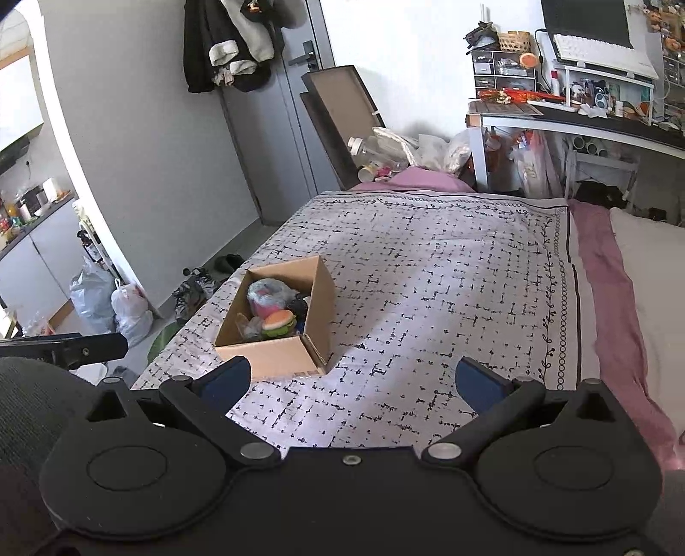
Relative to the camera, is the surface at 483,39 farther off than the surface at 408,22? True or false?
false
Relative to the camera, is the surface at 251,127 farther off than the surface at 401,101? True or false?
true
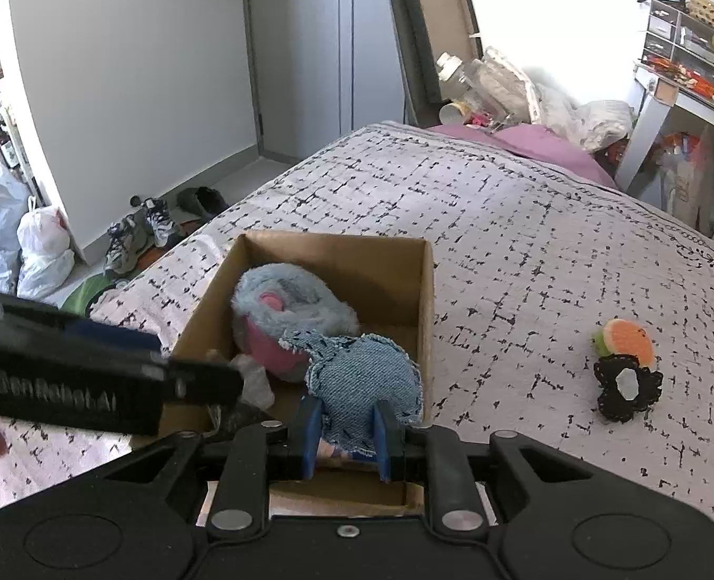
Relative to the camera, is the surface at 634,175 farther off than the surface at 65,123? True or false?
false
Relative to the camera, is the surface at 453,169 farther off than the surface at 330,13? True or false?
false
